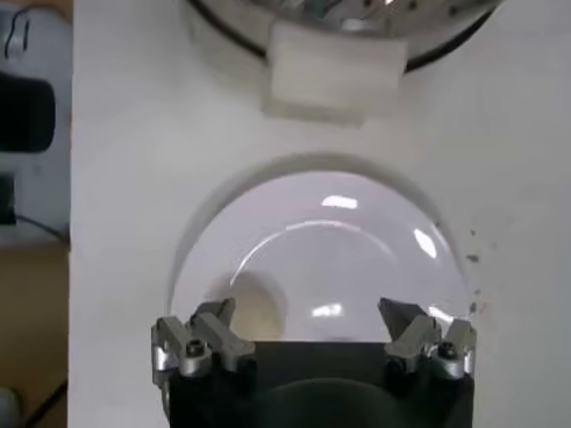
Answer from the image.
Estimate the distance that separates the plate seen at (309, 233) and the spot at (198, 375).
1. 27.8 cm 2. 15.2 cm
1.
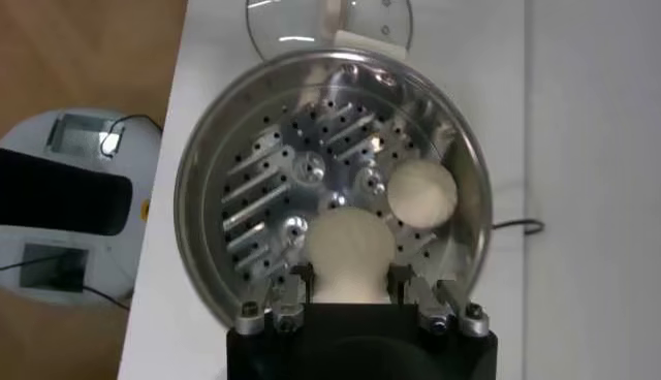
Estimate the distance that separates the spot at (416, 87) and the perforated tray seen at (269, 195).
1. 31.3 cm 2. 50.5 cm 3. 12.0 cm 4. 19.3 cm
4.
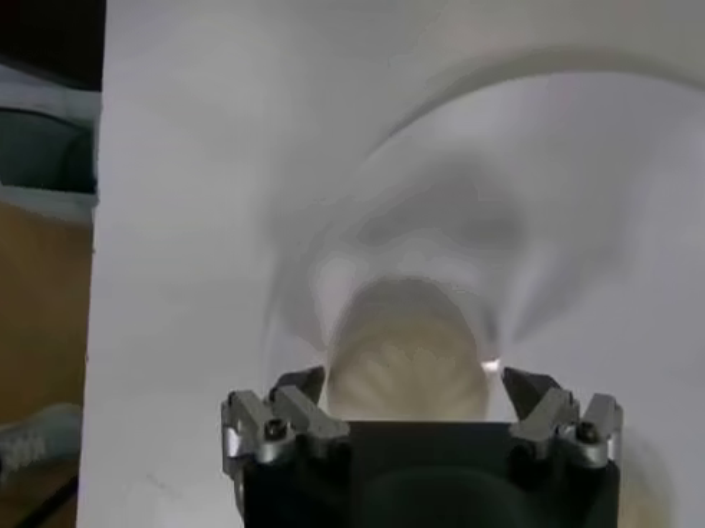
Estimate the distance that separates the spot at (330, 360) and the spot at (316, 116).
1. 37.8 cm 2. 12.8 cm 3. 22.0 cm
2.
